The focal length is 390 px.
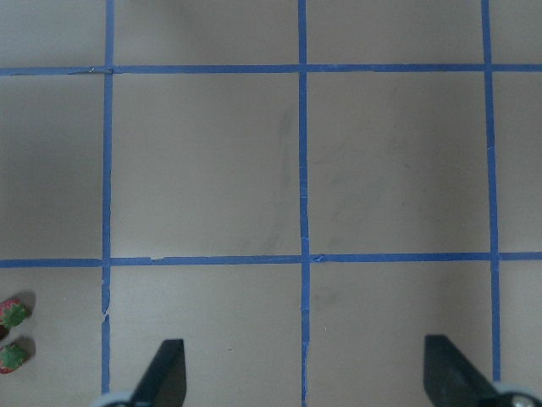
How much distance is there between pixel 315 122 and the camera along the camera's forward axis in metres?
0.49

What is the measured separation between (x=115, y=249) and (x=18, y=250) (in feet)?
0.39

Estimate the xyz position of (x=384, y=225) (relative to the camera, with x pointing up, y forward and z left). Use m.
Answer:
(-0.026, 0.488, -0.139)

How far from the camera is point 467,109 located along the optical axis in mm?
493

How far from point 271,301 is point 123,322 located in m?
0.18

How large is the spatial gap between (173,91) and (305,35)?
17.9cm

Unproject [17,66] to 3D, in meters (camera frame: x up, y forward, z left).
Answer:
(0.172, 0.484, 0.315)

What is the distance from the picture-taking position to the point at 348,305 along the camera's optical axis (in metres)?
0.48

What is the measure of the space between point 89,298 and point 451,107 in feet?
1.66

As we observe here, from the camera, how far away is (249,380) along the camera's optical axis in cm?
48.0

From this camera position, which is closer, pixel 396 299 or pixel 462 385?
pixel 462 385

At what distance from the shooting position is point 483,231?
49.0 cm

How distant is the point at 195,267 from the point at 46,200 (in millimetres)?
200

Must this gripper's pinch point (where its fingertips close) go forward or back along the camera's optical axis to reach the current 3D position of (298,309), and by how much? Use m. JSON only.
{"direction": "forward", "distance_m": 0.323}

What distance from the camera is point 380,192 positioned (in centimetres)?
48.9

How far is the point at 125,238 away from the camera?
1.579ft

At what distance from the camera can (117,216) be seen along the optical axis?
48.2 cm

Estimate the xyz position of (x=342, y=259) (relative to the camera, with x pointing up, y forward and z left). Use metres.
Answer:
(-0.066, 0.486, -0.087)

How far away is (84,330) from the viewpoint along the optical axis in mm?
477

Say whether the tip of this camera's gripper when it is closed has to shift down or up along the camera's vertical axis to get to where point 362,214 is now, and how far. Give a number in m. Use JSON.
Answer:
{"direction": "up", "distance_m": 0.046}

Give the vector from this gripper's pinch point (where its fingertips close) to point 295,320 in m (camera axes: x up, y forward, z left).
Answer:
(-0.084, 0.323, -0.016)

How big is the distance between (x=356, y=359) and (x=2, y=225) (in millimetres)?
463

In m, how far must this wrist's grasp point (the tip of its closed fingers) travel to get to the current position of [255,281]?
0.33

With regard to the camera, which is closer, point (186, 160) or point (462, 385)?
point (462, 385)

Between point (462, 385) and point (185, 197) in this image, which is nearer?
point (462, 385)
